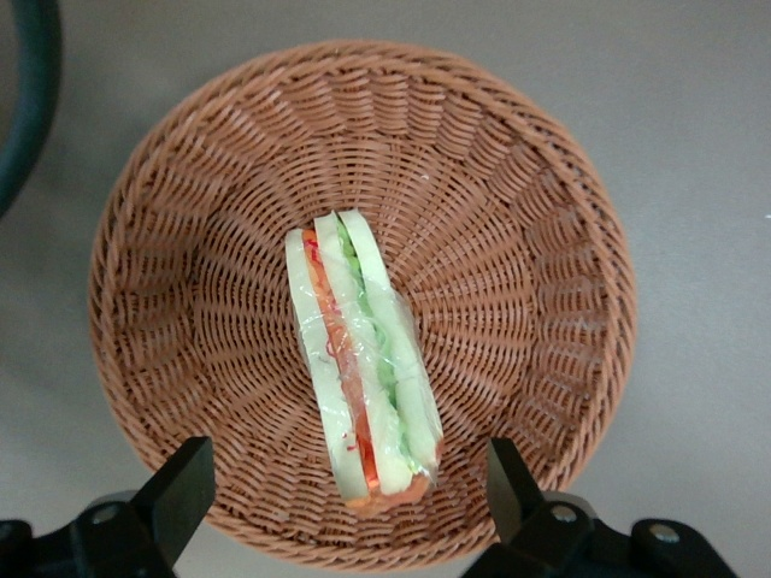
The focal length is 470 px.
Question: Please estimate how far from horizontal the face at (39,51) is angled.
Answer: About 1°

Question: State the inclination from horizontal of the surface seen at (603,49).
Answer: About 0°

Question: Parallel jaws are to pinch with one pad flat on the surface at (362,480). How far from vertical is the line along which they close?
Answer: About 16°

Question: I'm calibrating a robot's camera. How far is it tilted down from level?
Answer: About 80°

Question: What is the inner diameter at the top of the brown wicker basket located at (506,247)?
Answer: About 0.273 metres

